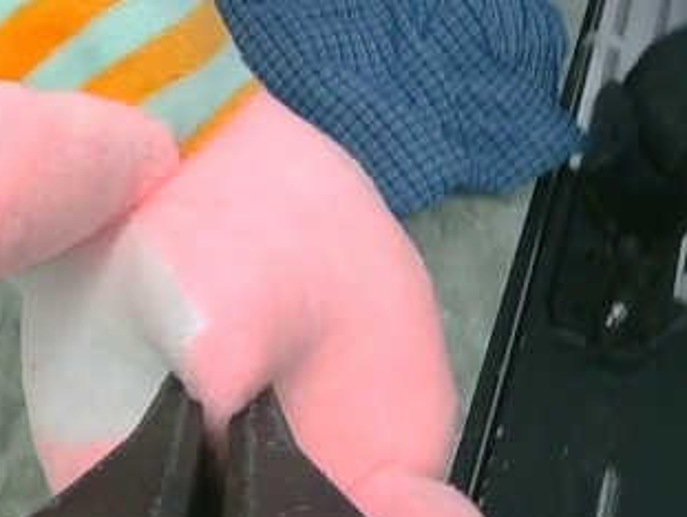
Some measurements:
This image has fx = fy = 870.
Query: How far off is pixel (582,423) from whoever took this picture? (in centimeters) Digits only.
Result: 48.4
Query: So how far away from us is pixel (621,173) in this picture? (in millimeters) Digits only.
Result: 516
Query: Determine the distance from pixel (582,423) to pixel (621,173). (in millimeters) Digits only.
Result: 146
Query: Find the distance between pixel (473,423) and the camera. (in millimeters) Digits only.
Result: 472
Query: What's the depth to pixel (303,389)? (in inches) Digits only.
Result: 5.7
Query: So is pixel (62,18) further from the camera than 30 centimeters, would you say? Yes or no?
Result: no
